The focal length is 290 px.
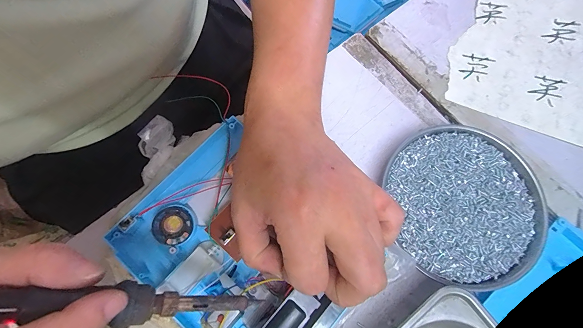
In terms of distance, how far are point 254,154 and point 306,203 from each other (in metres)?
0.05

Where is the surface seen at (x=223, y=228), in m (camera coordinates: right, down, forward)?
(-0.051, 0.049, 0.216)

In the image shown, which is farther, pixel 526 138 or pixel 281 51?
pixel 526 138

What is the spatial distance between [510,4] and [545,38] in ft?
0.17

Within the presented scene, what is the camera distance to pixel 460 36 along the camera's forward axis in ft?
1.01

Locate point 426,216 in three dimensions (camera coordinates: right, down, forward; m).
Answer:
(0.119, 0.046, 0.254)

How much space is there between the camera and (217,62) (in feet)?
1.13

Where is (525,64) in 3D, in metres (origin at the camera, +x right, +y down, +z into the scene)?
(0.242, -0.103, 0.297)

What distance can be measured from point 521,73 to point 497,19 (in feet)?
0.23

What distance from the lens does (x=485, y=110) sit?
28.4 cm

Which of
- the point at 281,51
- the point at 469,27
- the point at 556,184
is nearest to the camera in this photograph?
the point at 281,51

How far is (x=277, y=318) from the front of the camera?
17.6cm

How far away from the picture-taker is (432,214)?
255 mm

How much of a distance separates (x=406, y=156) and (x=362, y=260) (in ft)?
0.48

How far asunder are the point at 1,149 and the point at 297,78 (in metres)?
0.21

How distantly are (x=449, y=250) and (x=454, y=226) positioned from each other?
0.071ft

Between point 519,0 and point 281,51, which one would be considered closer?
point 281,51

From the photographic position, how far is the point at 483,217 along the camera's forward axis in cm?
25.0

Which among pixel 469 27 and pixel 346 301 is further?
pixel 469 27

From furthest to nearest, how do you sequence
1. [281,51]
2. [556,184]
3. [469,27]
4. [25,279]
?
1. [469,27]
2. [556,184]
3. [281,51]
4. [25,279]

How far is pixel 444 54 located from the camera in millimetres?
301

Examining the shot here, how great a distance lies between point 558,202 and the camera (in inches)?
10.36

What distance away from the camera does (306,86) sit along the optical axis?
207mm
